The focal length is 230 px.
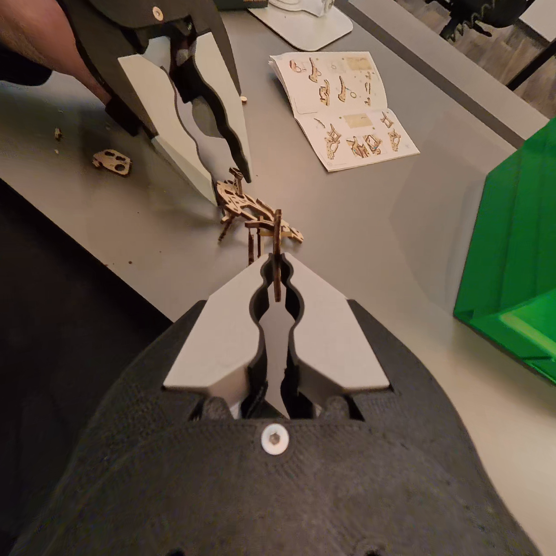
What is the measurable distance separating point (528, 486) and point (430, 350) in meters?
0.134

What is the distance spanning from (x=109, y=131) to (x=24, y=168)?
0.246 ft

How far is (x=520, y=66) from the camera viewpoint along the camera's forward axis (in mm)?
2337

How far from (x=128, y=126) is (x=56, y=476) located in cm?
24.0

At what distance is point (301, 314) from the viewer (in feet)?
0.294

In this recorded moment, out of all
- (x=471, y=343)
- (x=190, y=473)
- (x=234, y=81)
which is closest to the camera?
(x=190, y=473)

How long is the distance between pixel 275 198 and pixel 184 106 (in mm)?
142

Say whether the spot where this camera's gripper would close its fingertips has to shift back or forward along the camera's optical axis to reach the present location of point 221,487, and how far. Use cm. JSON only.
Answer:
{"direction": "back", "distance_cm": 11.0}

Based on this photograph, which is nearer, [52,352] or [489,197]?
[52,352]

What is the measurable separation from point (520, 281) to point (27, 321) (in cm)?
37.1

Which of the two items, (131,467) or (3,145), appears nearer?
(131,467)

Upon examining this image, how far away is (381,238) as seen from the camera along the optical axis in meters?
0.259

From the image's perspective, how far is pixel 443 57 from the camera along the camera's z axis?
1.491ft

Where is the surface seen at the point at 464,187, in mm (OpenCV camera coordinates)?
(263, -128, 329)

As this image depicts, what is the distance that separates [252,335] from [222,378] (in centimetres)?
1.7

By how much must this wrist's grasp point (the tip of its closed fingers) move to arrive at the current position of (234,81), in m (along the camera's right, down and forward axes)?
(-0.034, -0.139, 0.031)

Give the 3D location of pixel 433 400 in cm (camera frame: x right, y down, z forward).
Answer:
(4.1, 3.2, 6.1)

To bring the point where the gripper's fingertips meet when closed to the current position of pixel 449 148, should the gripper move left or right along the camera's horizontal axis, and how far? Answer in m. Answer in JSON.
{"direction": "right", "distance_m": 0.258}

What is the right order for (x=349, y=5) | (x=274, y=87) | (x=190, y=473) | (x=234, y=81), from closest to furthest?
(x=190, y=473) < (x=234, y=81) < (x=274, y=87) < (x=349, y=5)

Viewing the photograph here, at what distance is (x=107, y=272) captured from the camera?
0.181 meters

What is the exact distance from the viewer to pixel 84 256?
0.180m

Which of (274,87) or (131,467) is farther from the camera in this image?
(274,87)

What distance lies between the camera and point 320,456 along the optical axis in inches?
1.85

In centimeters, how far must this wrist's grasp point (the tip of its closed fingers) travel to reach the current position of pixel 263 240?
6.2

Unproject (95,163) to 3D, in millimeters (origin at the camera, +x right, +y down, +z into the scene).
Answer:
(-158, -100, 203)

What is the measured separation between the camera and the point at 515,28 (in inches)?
105.08

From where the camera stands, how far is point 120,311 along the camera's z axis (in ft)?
0.575
